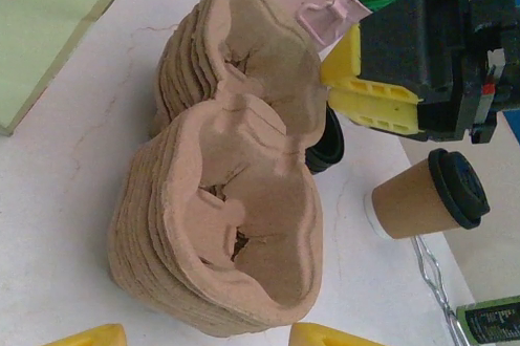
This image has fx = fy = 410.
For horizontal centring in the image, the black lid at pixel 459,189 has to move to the left.
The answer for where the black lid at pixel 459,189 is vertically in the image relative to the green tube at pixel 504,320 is up.
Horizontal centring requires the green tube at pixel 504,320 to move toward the left.
